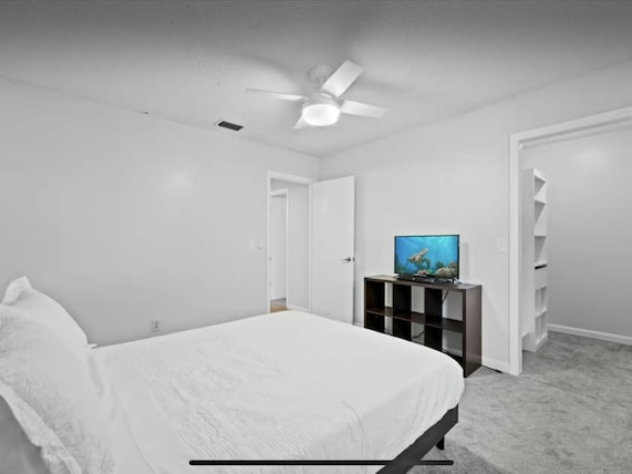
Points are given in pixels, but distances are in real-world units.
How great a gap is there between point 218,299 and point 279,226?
310 cm

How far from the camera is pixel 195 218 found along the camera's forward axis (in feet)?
11.8

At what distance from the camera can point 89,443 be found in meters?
0.85

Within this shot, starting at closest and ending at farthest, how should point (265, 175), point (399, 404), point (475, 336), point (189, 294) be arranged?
point (399, 404), point (475, 336), point (189, 294), point (265, 175)

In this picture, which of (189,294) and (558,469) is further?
(189,294)

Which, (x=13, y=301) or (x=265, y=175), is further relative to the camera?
(x=265, y=175)

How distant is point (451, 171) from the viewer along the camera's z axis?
3.34 m

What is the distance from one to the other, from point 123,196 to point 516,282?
3.88 meters

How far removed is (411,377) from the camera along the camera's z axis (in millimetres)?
1479

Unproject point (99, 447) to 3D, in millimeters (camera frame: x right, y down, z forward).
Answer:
(-596, 580, 861)

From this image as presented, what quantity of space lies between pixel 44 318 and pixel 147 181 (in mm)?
2150

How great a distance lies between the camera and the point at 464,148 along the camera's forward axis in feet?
10.6

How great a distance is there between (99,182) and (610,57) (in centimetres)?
436

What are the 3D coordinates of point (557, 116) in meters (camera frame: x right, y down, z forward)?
(2.08, -1.03, 2.61)

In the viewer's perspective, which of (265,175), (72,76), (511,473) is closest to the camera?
(511,473)

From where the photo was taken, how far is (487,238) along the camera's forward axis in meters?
3.05

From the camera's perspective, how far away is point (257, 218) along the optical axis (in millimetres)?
4131

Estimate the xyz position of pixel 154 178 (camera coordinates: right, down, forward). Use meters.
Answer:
(-1.71, -0.62, 3.30)

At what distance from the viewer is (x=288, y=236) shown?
5758 millimetres

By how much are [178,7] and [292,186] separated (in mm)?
3877

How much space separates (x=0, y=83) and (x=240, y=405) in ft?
10.5

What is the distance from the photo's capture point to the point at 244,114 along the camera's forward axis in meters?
3.22

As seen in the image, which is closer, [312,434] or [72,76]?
[312,434]
